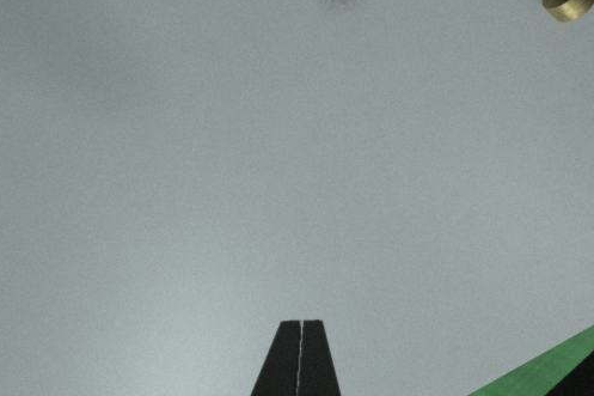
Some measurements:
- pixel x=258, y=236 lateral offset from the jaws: left by 0.02 meters
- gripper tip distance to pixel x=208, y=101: 0.08 meters
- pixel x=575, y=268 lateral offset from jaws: right by 0.12 meters
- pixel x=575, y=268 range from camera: 0.23 meters
